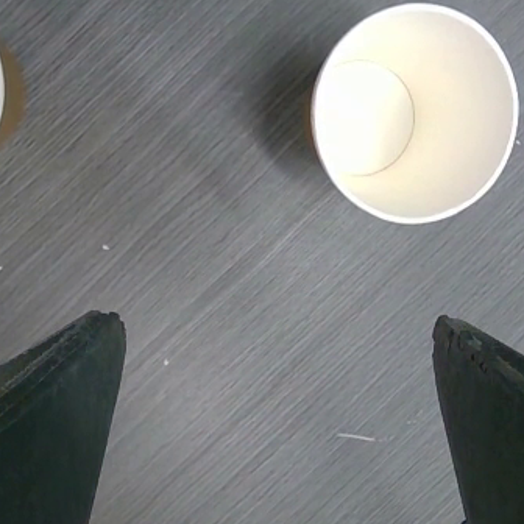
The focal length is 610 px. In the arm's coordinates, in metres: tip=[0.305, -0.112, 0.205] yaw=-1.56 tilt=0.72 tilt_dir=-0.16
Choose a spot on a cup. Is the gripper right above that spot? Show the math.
Cup: at (415, 97)
Where the gripper would land: (229, 225)
Offset right in the picture ≈ 0.100 m
Offset up in the picture ≈ 0.069 m
Picture right, in the arm's axes = (cos(yaw), sin(yaw)) = (cos(-1.56), sin(-1.56)) = (0.011, -1.000)
Picture up, in the arm's axes = (-sin(yaw), cos(yaw)) = (1.000, 0.011)
Move = offset right * picture right + offset up * picture up = 0.100 * (0.011, -1.000) + 0.069 * (1.000, 0.011) = (0.070, -0.099) m
Goal = tip + move = (0.305, -0.112) + (0.070, -0.099) = (0.375, -0.211) m
Length of the move = sqrt(0.070^2 + (-0.099)^2) = 0.121 m
Lined up (within 0.02 m)? 0.121 >= 0.02, so no
